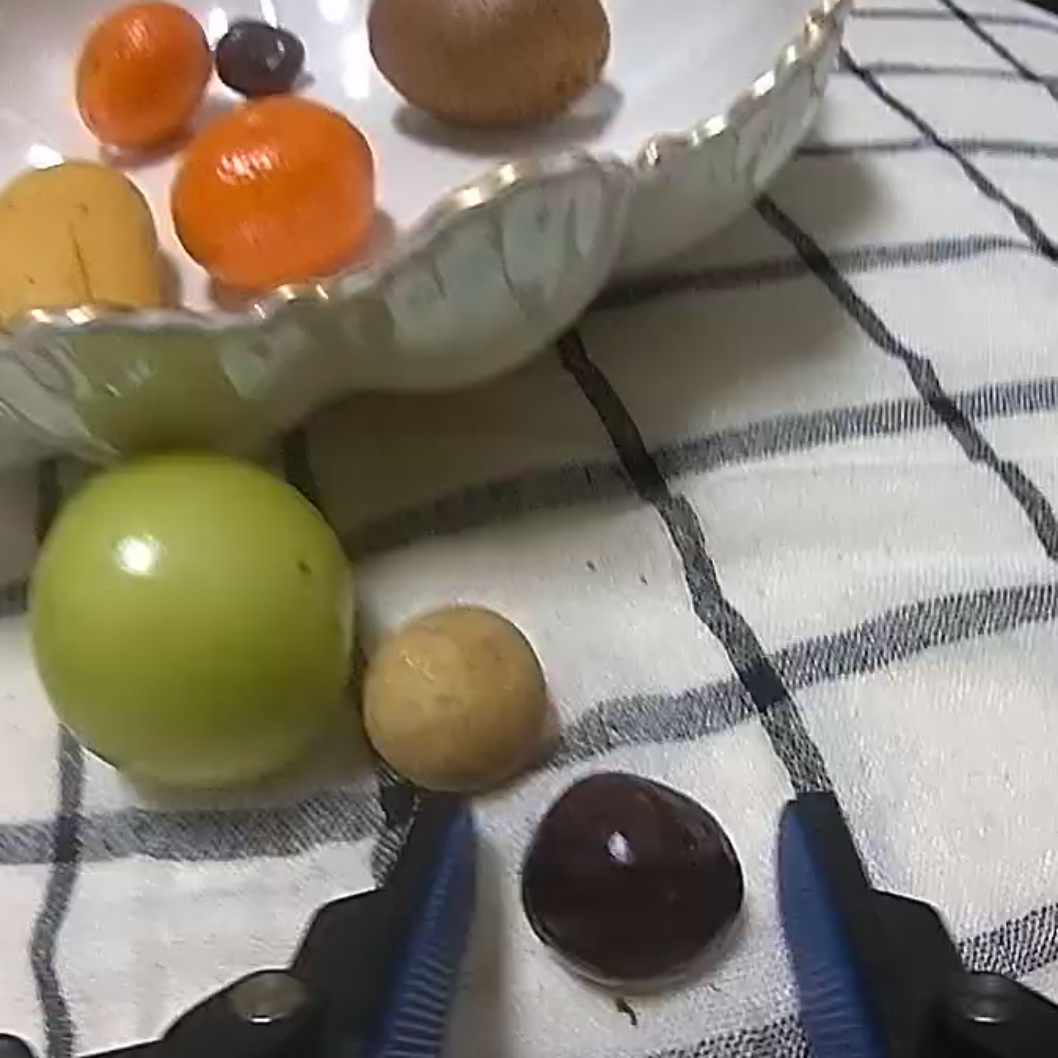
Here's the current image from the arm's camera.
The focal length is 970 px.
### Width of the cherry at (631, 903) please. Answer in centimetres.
2.7

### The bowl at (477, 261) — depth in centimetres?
12.2

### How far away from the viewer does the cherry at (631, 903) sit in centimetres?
10.7

